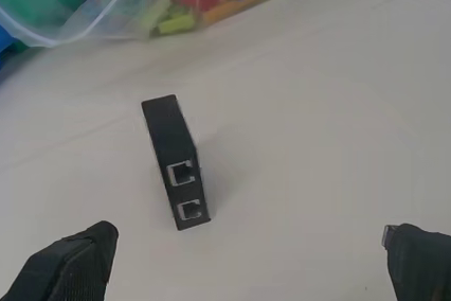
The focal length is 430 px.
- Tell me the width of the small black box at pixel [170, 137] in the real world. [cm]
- Approximately 1.8 centimetres.
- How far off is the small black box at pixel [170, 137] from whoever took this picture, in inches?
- Approximately 7.7 inches.
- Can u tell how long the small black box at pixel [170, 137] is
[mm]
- Approximately 68 millimetres.
